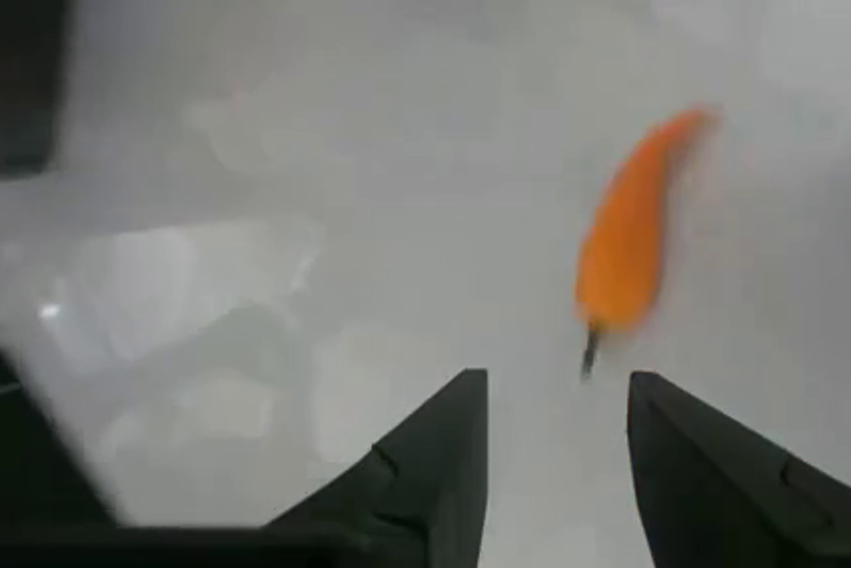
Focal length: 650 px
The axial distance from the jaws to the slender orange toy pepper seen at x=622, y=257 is 4.5 cm.
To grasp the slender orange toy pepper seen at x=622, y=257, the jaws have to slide right.
